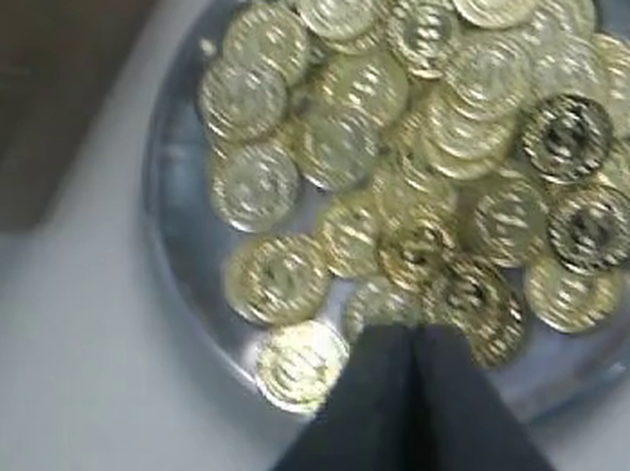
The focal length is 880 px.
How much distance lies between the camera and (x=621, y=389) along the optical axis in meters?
0.317

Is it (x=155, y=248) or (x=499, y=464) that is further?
(x=155, y=248)

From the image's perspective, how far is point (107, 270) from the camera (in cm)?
35.9

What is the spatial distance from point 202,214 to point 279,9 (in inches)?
3.28

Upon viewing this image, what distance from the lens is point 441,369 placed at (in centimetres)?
10.2

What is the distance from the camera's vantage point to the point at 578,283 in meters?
0.314

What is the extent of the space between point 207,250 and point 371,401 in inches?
9.97

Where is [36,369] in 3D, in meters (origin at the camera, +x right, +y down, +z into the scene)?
(-0.106, 0.051, 0.365)

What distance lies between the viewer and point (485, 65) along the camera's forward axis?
316 mm

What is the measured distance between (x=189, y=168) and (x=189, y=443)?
0.104 meters

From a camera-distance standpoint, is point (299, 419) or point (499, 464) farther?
point (299, 419)

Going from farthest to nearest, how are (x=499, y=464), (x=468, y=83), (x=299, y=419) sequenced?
(x=299, y=419) > (x=468, y=83) > (x=499, y=464)

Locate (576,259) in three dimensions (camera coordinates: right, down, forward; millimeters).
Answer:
(94, 9, 313)

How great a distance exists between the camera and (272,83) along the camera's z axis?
1.096ft

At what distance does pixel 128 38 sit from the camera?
0.348 metres

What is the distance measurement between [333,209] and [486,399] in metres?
0.243

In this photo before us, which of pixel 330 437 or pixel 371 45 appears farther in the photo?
pixel 371 45

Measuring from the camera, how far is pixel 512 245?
0.319 m

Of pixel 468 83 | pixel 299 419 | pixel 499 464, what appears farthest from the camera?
pixel 299 419

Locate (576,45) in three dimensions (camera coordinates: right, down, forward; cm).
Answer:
(9.5, -6.9, 31.1)

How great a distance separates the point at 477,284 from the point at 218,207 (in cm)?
10.2

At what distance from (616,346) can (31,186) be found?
219 mm

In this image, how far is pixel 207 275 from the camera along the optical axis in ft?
1.124
